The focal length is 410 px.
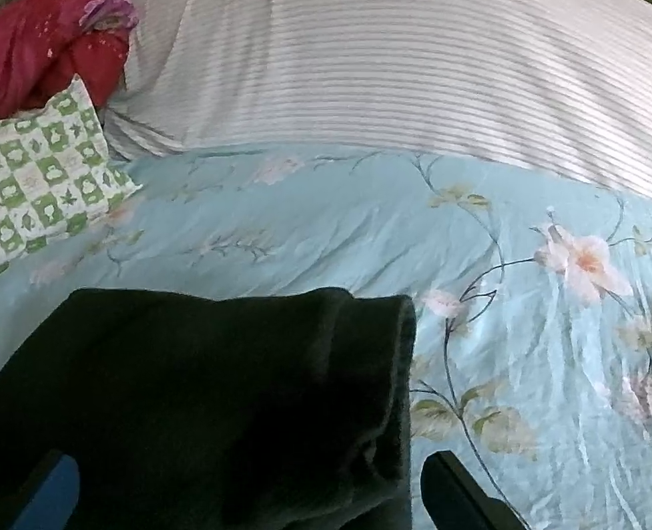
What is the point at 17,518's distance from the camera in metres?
0.053

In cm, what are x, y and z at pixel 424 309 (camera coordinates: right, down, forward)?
(7.6, 3.2, 30.9)

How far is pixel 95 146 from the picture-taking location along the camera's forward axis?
1.803 ft

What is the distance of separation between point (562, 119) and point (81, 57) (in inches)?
26.81

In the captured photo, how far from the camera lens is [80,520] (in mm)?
133

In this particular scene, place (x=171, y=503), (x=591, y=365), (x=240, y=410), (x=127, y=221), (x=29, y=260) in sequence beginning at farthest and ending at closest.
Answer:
(x=127, y=221) > (x=29, y=260) > (x=591, y=365) > (x=240, y=410) > (x=171, y=503)

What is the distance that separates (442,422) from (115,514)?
179 mm

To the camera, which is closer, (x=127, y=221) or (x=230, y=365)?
(x=230, y=365)

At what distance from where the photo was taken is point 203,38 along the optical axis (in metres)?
0.528

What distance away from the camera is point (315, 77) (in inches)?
20.37

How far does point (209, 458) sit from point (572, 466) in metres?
0.198

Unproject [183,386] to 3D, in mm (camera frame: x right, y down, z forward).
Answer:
(-62, 53, 166)

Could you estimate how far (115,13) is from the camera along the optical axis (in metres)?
0.485

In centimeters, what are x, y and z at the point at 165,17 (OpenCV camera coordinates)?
(-22.0, -40.0, 52.2)

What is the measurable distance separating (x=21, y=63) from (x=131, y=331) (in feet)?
1.758

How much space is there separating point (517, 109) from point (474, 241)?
0.214 metres

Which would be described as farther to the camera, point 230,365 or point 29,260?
point 29,260

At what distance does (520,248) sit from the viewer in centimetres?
36.6

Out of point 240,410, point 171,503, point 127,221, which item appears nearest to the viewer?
point 171,503

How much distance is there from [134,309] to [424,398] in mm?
182

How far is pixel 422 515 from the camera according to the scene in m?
0.169

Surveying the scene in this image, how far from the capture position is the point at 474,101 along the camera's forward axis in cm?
46.5

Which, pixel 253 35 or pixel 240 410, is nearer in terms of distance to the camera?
pixel 240 410
